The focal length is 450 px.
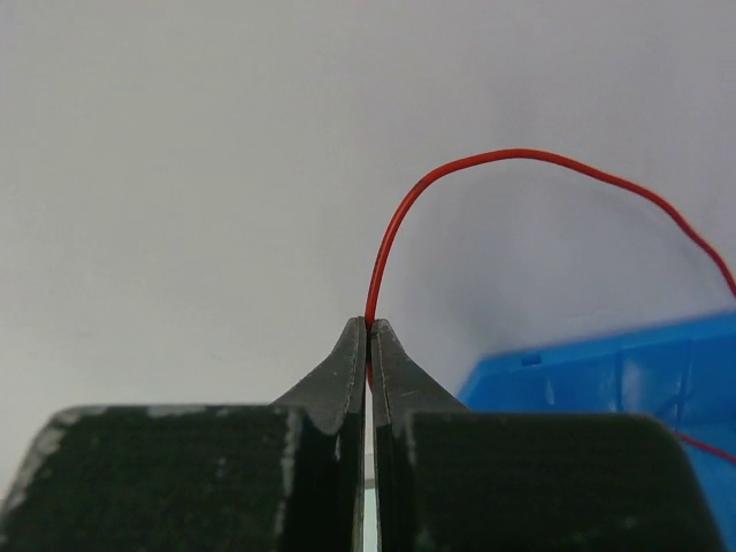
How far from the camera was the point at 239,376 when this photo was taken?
0.307 metres

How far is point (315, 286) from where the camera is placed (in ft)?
0.786

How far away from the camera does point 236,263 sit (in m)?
0.229

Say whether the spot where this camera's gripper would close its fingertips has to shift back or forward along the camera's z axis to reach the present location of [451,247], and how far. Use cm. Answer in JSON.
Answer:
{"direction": "forward", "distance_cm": 6.7}

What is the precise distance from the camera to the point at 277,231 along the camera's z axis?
21.2 centimetres

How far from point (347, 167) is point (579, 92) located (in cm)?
9.1

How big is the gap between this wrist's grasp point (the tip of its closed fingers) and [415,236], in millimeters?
76

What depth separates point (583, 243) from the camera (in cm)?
21.2

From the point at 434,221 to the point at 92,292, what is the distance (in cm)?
19.3

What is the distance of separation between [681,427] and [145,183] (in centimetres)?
36.0

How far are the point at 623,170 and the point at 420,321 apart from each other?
0.127 meters

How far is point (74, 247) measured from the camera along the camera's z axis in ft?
0.736

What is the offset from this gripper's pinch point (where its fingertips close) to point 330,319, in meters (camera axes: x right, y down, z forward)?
(-0.023, 0.006, 0.109)

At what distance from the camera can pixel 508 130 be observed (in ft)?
0.566

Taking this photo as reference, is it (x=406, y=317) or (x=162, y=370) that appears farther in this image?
(x=162, y=370)

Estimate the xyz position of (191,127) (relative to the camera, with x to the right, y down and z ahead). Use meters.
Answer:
(-0.071, -0.060, 0.175)

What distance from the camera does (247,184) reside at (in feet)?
0.636

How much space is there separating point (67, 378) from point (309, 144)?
0.270 m

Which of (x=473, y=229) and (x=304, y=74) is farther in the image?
(x=473, y=229)

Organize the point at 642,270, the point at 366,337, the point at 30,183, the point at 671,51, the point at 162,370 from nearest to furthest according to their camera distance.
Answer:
the point at 366,337 → the point at 671,51 → the point at 30,183 → the point at 642,270 → the point at 162,370

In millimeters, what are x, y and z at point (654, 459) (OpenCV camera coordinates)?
(20, 13, 32)

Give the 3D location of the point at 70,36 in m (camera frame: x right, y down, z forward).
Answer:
(-0.103, -0.083, 0.152)

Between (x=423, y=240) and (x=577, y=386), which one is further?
(x=577, y=386)

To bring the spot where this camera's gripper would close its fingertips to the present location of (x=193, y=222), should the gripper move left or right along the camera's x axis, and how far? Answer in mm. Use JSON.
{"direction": "left", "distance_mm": 83}

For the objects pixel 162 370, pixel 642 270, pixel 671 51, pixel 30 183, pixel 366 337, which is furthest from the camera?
pixel 162 370

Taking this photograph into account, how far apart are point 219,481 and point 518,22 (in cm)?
16.1

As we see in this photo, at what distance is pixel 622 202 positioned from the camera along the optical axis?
0.640 feet
